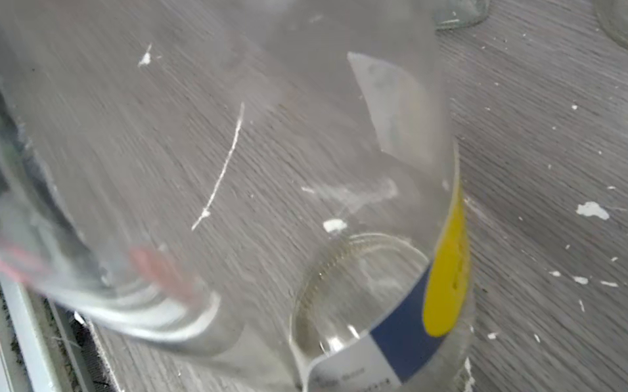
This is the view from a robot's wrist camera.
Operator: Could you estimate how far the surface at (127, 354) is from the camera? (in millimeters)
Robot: Depth: 202 millimeters.
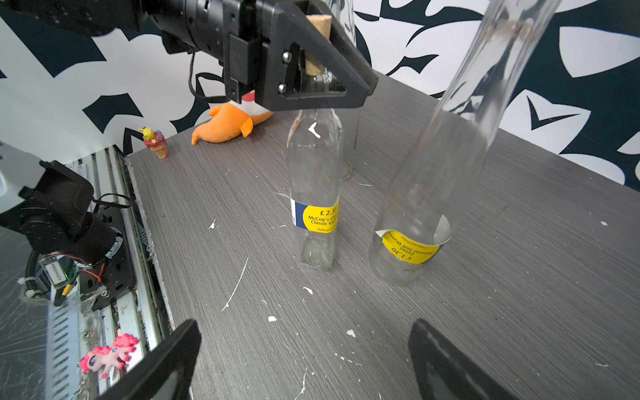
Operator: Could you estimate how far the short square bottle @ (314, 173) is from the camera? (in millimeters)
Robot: Depth: 198 millimeters.
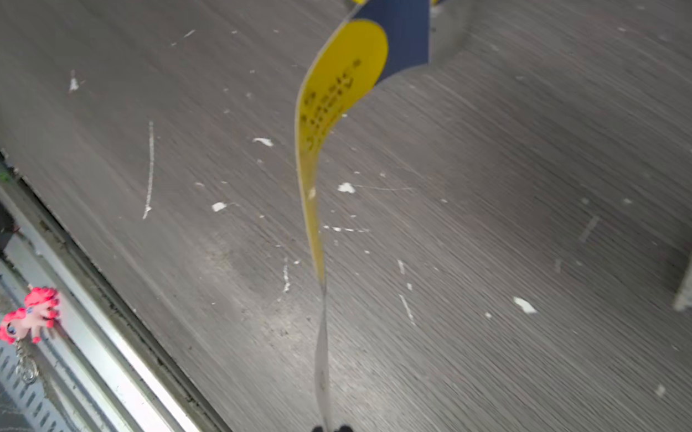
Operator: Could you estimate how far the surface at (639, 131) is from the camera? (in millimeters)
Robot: Depth: 223 millimeters.
